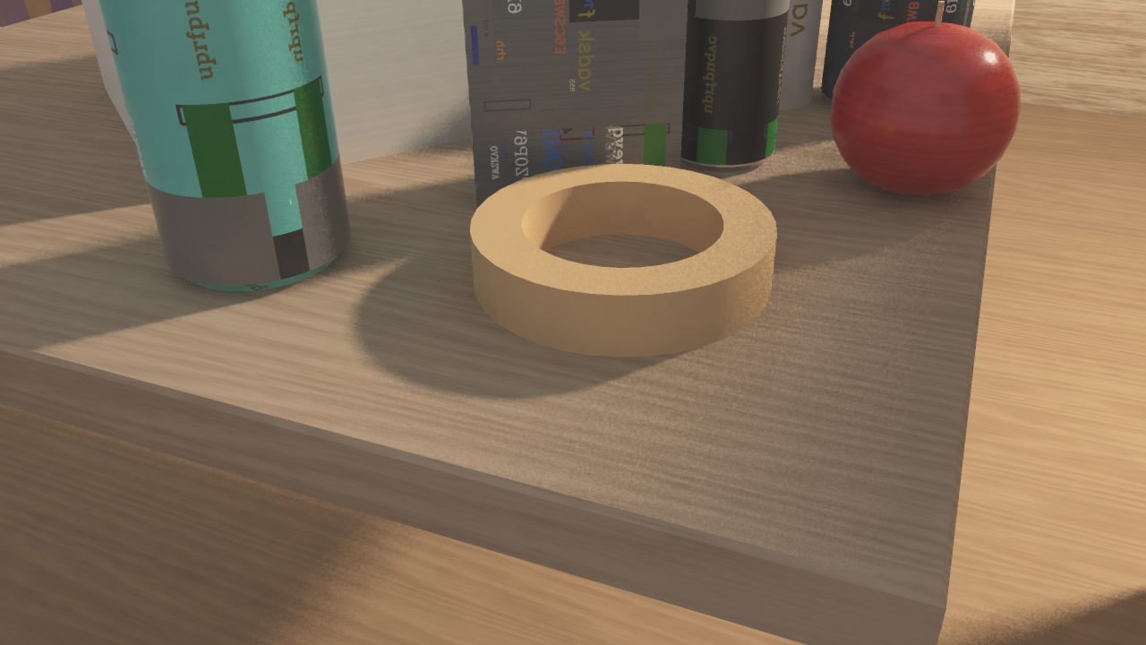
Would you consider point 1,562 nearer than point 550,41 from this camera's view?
No

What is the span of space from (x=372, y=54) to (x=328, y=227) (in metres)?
0.130

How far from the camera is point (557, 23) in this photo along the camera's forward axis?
391 mm

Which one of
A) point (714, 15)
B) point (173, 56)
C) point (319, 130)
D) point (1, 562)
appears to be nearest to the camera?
point (173, 56)

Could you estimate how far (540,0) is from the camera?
386mm

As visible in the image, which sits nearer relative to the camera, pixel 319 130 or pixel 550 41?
pixel 319 130

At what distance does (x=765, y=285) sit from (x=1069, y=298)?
1567mm

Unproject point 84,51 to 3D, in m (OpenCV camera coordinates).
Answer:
(-0.338, -0.188, 0.669)

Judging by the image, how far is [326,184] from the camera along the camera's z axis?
36.7 cm

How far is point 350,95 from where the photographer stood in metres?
0.468

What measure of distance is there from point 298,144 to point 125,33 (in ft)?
0.213

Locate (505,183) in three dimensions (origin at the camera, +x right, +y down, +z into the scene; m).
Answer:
(-0.030, -0.061, 0.424)

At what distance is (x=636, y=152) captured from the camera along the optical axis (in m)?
0.424

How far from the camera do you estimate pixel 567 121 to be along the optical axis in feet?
1.355

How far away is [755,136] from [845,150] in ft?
0.152

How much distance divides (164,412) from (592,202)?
182 millimetres

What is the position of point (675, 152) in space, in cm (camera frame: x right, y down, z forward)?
(4.5, -7.5, 42.6)

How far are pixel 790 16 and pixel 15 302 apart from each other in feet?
1.286

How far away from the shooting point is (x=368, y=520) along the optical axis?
123.5 cm

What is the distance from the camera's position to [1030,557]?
1162mm

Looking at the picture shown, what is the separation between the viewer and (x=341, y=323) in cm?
34.9

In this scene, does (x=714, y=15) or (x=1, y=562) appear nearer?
(x=714, y=15)

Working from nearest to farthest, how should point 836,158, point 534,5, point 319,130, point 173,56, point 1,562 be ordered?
point 173,56
point 319,130
point 534,5
point 836,158
point 1,562
